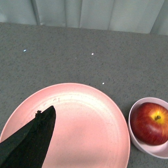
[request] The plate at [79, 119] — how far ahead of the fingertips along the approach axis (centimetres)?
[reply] approx. 13.9cm
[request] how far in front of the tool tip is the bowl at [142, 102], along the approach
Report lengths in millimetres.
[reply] approx. 165mm
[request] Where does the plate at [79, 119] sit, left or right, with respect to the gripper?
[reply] left
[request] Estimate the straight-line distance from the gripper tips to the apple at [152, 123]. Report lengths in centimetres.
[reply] approx. 17.1cm
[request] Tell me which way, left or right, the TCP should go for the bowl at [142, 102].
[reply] right
